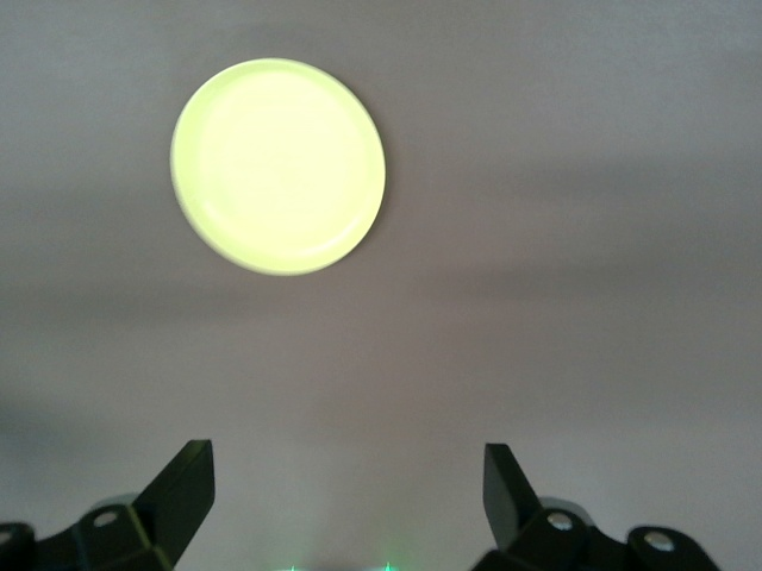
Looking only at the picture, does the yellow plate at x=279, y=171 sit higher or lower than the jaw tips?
Higher
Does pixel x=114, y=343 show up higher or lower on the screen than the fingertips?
Higher
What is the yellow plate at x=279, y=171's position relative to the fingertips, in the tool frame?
Left: 8.2 centimeters / up: 13.4 centimeters / forward: 27.2 centimeters
